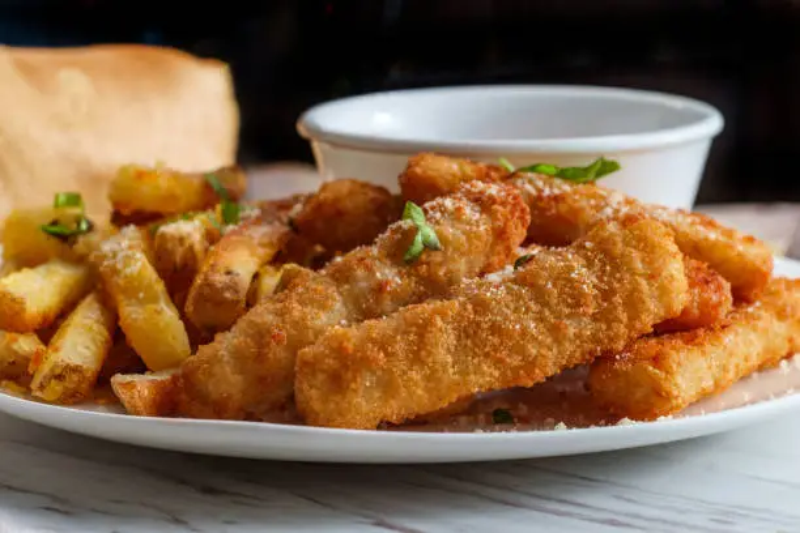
From the image, the width of the fried fish stick seen at (x=496, y=329) is estimated at 2.3 centimeters.
The camera is separated from the white ceramic bowl seen at (x=520, y=132) by 52.3 centimeters.
A gripper closing on the french fry seen at (x=141, y=299) needs an opening of about 1.2 centimeters.
A ruler laid along the bowl rim seen at (x=519, y=146) would read about 11.7 centimeters.
Relative to the camera, the fried fish stick seen at (x=496, y=329) sits at a depth of 33.8 centimeters.
